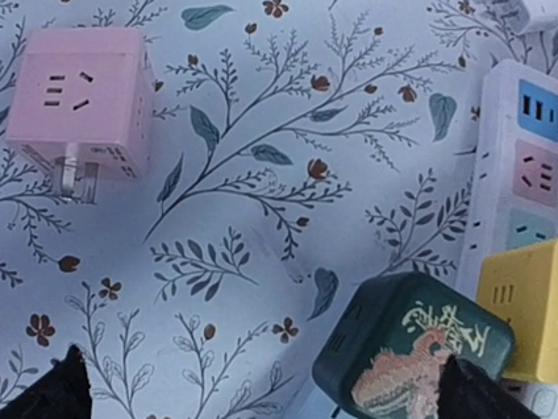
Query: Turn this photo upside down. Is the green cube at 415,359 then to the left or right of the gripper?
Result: Left.
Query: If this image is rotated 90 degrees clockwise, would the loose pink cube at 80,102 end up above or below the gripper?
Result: Above.
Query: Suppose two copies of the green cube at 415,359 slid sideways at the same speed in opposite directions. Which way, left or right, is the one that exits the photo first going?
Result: Right.
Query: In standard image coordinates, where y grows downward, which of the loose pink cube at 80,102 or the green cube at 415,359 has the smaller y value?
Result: The loose pink cube.
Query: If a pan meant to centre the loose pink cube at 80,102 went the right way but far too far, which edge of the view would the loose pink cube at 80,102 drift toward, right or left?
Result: Right.
